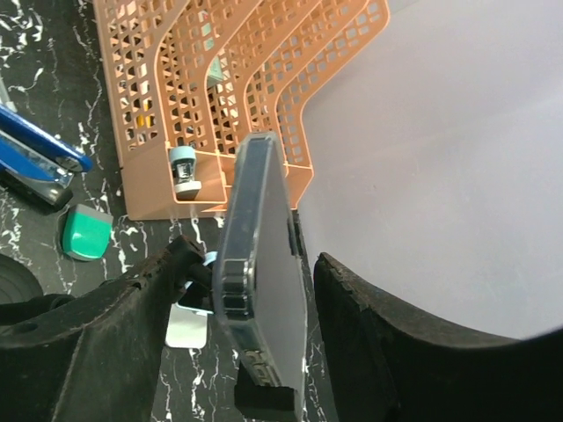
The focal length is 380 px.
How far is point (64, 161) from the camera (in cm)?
38.8
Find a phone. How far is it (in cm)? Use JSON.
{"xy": [259, 285], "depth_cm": 10.3}
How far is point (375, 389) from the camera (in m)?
0.076
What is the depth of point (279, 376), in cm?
13.1
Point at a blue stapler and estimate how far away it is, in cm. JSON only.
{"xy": [33, 162], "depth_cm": 36.4}
